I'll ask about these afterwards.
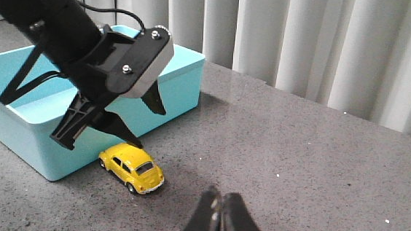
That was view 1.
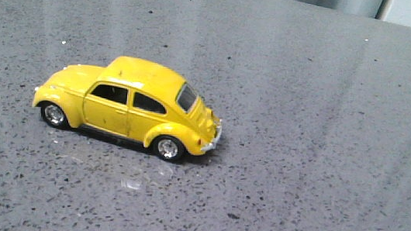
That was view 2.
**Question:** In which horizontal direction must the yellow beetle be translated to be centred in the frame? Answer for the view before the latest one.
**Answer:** Right

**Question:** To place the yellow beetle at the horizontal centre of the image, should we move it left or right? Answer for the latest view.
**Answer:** Right

